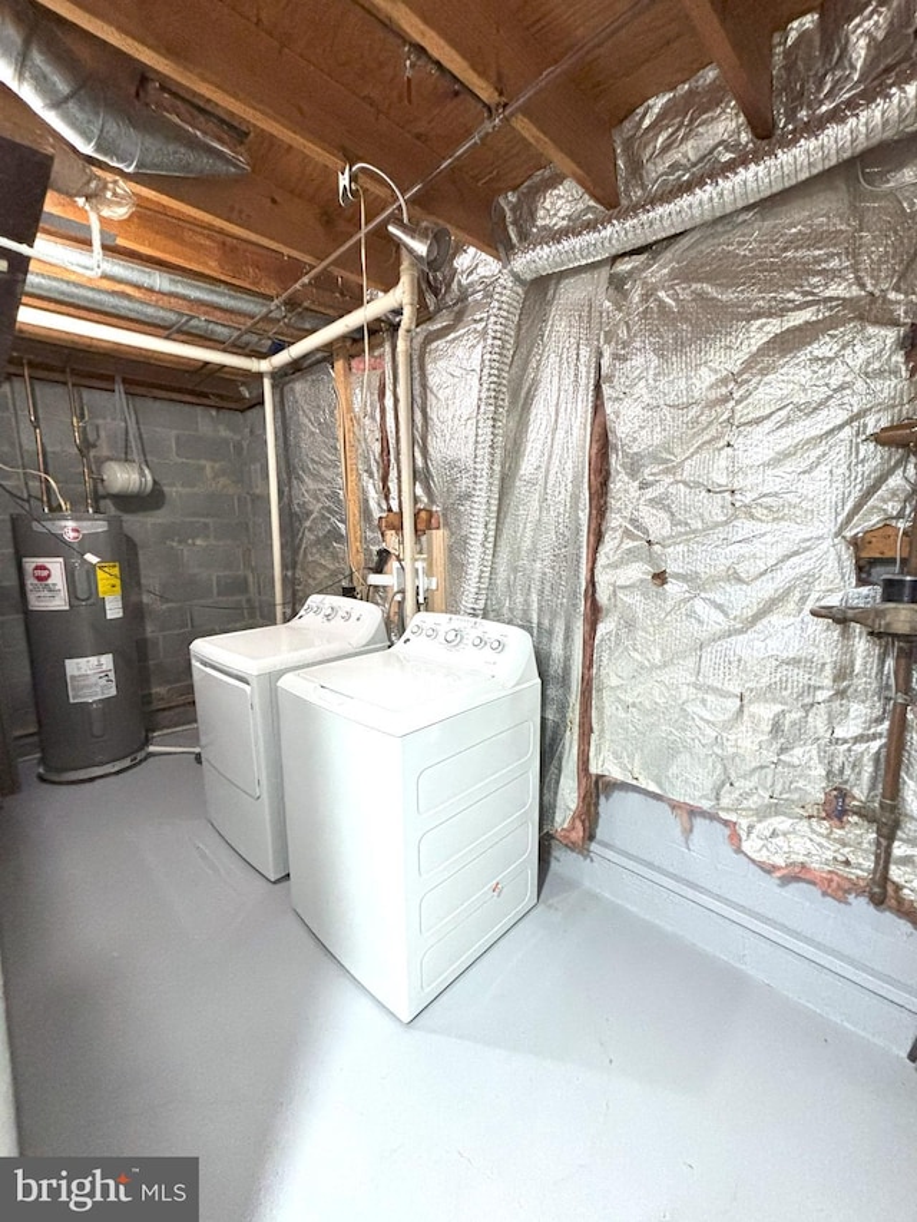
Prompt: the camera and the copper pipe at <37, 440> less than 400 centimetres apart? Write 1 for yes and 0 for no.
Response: 1

